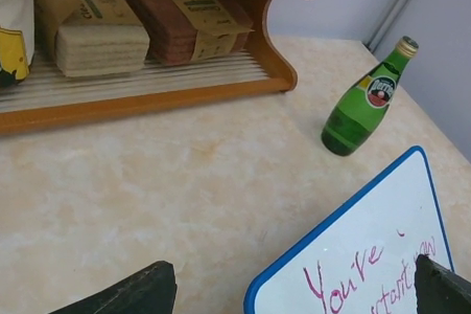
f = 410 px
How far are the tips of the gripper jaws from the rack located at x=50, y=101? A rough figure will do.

42 centimeters

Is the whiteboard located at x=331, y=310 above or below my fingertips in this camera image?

below

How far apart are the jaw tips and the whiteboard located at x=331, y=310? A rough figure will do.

18 centimeters

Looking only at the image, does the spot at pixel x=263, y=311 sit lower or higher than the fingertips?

lower

